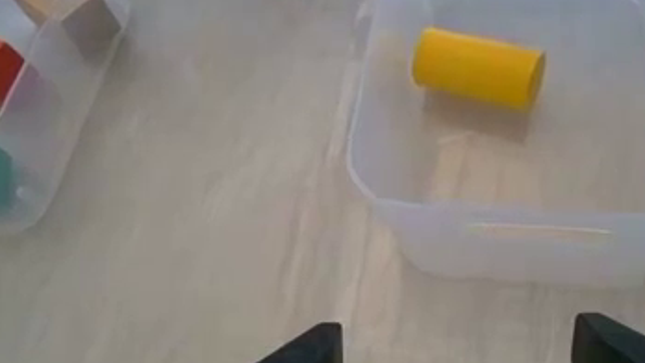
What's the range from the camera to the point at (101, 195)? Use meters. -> 0.342 m from the camera.
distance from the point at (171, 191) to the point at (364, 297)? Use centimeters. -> Looks like 12.4 cm.
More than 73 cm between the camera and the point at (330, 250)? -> No.
